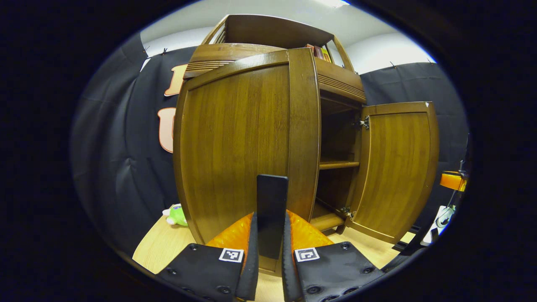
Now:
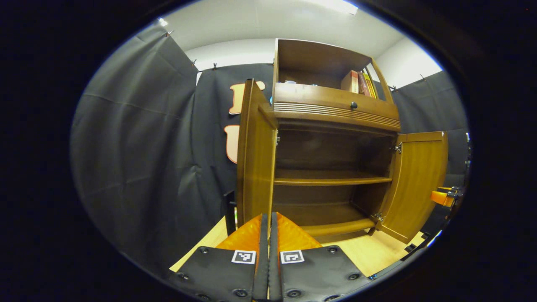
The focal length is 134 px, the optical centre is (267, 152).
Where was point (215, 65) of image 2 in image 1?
[164, 50]
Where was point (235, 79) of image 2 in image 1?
[180, 62]
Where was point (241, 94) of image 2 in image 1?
[181, 74]
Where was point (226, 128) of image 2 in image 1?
[160, 112]
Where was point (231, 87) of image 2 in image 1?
[173, 69]
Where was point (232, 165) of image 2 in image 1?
[167, 155]
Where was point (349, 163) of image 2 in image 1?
hidden
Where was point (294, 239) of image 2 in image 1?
on the gripper
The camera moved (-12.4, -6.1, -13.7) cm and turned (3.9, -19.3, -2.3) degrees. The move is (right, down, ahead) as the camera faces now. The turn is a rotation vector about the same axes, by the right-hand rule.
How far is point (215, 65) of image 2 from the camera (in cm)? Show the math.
Match in image 1: (164, 50)
Lens distortion: too large to triangulate
Depth by eye ≈ 107.4 cm
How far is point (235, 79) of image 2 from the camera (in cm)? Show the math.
Match in image 1: (180, 62)
Lens distortion: too large to triangulate
Depth by eye ≈ 104.3 cm
